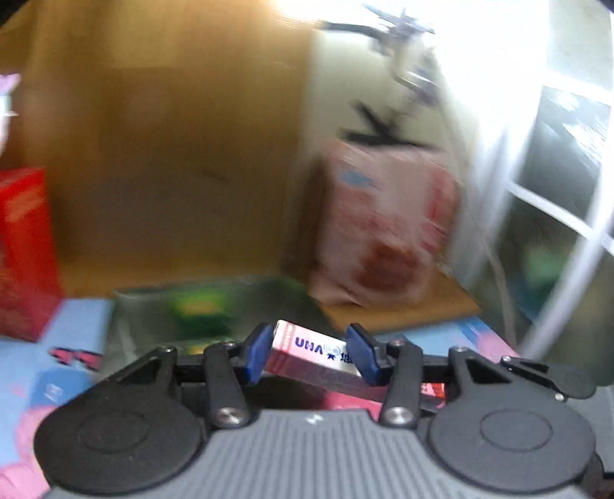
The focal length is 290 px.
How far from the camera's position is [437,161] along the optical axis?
0.407 meters

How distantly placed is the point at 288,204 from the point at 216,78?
20.9cm

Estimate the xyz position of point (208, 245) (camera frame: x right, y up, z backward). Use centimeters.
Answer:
(-15.5, 2.6, -39.6)

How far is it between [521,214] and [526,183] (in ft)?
0.219

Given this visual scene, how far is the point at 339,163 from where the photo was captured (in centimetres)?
36.7

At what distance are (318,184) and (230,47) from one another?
232 millimetres

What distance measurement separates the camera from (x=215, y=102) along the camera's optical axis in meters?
0.289

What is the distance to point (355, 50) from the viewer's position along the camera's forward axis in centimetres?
33.1

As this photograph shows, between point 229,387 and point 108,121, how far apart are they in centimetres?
35.5

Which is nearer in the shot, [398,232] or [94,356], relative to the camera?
[94,356]

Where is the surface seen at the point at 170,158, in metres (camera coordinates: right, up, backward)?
(-0.179, 0.130, -0.306)

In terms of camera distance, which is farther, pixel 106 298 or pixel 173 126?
pixel 106 298

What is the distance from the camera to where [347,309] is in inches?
16.22

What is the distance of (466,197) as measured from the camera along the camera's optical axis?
0.559m

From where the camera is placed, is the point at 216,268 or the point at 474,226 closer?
the point at 216,268

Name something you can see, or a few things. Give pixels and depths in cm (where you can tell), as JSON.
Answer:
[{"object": "dark green tin", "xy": [200, 319], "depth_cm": 27.7}, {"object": "red box", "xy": [23, 250]}, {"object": "big pink snack bag", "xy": [388, 230], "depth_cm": 39.1}, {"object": "long pink snack box", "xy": [319, 355]}]

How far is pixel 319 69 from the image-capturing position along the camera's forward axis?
32.8cm

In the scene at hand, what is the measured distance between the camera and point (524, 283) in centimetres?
48.3
